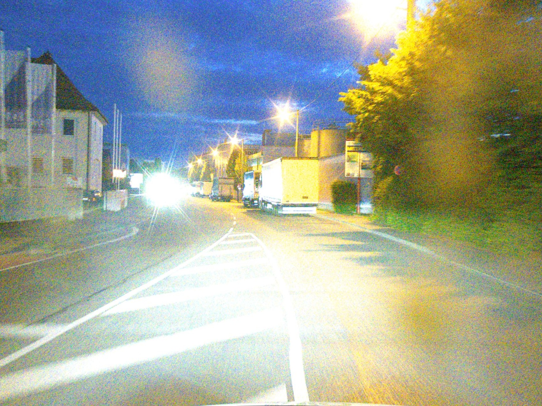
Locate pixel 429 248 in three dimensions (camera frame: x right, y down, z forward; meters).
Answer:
(4.52, 1.25, 15.59)

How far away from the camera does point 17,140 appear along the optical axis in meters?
42.4

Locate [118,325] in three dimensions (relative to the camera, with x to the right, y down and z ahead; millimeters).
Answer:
(-1780, 1367, 6419)

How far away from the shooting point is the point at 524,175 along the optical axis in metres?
13.4

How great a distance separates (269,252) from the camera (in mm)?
14841

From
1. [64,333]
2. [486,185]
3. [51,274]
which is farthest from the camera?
[486,185]

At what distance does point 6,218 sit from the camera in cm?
1957

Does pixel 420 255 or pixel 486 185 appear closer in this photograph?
pixel 420 255

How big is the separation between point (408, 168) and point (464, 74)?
789cm

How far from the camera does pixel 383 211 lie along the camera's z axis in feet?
97.0

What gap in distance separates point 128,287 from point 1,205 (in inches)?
485

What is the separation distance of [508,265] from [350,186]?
28.3 m

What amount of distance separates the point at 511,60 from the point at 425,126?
187 inches

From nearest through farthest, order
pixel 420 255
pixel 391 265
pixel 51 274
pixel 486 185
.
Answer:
pixel 51 274, pixel 391 265, pixel 420 255, pixel 486 185

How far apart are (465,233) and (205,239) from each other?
847cm

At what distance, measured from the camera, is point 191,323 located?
6.57 metres

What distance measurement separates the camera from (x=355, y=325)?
6601 millimetres

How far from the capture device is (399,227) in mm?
23122

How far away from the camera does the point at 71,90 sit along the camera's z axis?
43.9 m

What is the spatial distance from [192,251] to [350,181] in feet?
90.7

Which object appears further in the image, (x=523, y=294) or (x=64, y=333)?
(x=523, y=294)

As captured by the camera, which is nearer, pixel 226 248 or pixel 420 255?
pixel 420 255

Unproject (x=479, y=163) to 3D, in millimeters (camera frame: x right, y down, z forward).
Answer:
(6763, -1209, 17640)
